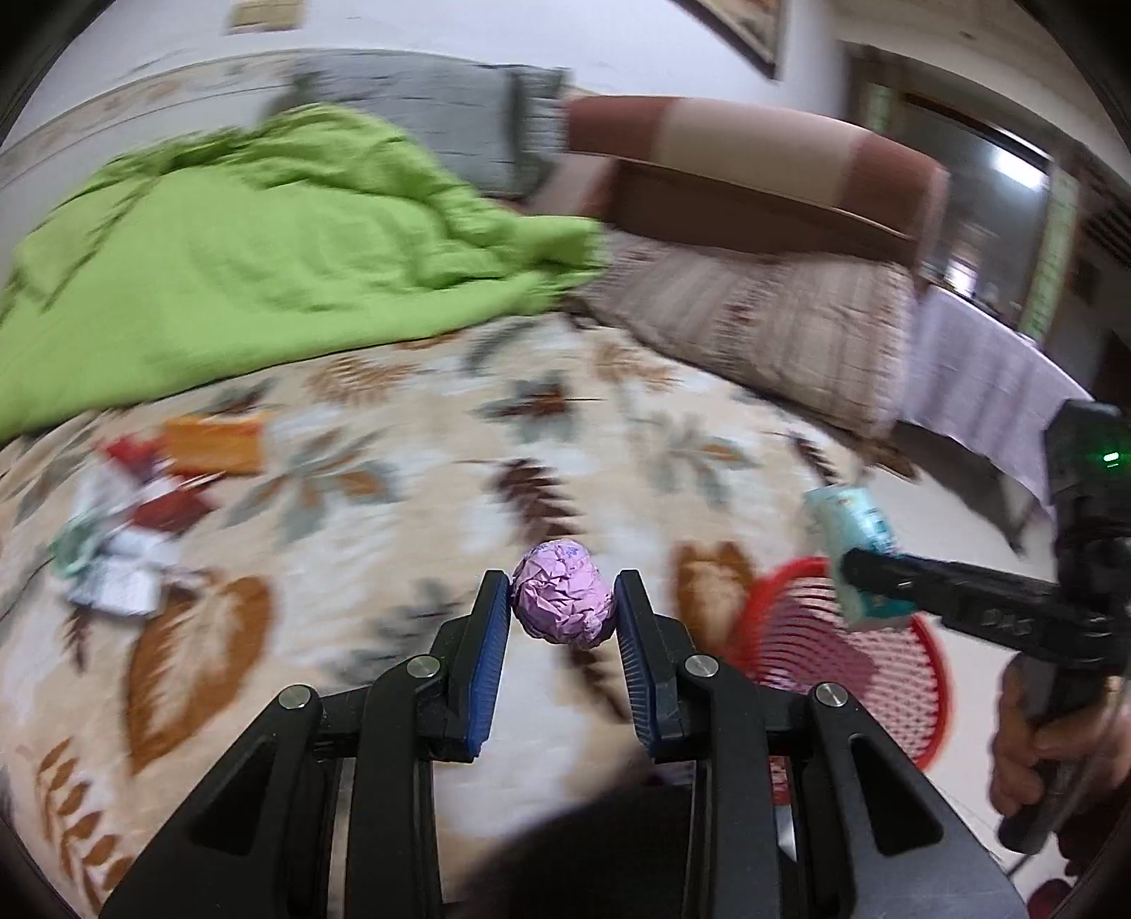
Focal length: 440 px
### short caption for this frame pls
Tidying litter off a bed

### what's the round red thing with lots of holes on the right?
It's a plastic basket, probably used as a waste bin.

### Can you tell whether the crumpled pink paper ball at (563, 603) is broader than 10mm?
Yes.

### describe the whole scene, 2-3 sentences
A black gripper holds a crumpled pink paper ball over a bed with a leaf-patterned cover, while a second hand-held gripper on the right holds a teal and white packet over a red plastic basket. A small pile of wrappers and crumpled paper sits on the left of the bed. A bright green quilt, a grey cushion and striped cushions are at the back.

